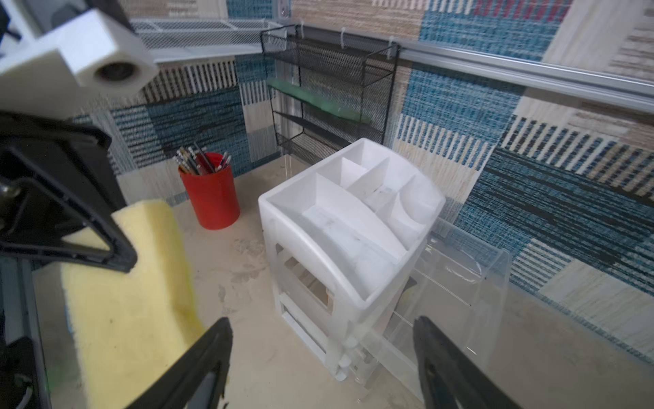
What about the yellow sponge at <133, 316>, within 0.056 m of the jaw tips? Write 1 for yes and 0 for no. 0
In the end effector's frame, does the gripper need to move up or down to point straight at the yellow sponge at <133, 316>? down
